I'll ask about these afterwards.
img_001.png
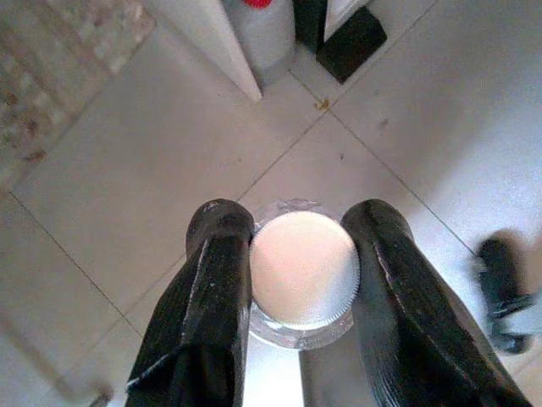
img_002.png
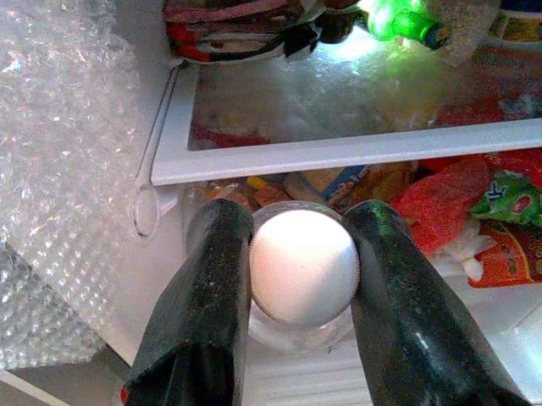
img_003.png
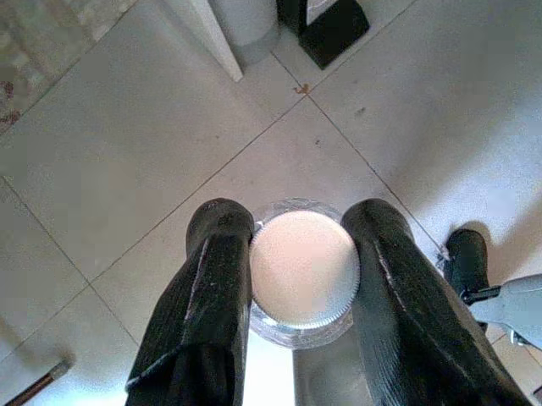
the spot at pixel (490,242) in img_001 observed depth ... 24 in
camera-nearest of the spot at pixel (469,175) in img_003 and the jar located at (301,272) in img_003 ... the jar located at (301,272) in img_003
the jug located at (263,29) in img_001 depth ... 17 in
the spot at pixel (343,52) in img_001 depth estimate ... 23 in
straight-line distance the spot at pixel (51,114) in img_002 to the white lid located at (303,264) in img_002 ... 5 in
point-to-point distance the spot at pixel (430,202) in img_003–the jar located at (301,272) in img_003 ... 24 in
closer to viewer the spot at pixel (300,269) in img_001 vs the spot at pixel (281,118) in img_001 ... the spot at pixel (300,269) in img_001
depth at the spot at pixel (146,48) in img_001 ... 26 in
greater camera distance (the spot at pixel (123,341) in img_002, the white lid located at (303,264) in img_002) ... the spot at pixel (123,341) in img_002
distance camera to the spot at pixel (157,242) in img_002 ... 11 in
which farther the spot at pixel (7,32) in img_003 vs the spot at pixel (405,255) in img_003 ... the spot at pixel (7,32) in img_003
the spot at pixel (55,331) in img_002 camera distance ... 7 in
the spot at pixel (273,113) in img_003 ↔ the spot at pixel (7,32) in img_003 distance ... 23 in
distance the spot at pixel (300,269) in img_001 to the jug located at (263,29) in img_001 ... 17 in
